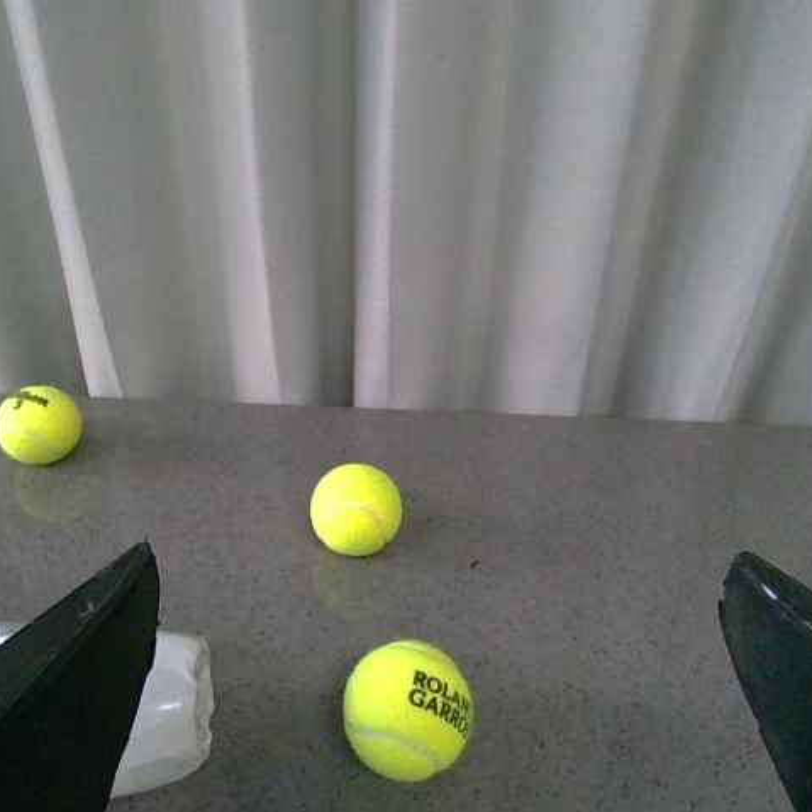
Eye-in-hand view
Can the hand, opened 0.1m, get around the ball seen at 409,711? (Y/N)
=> Y
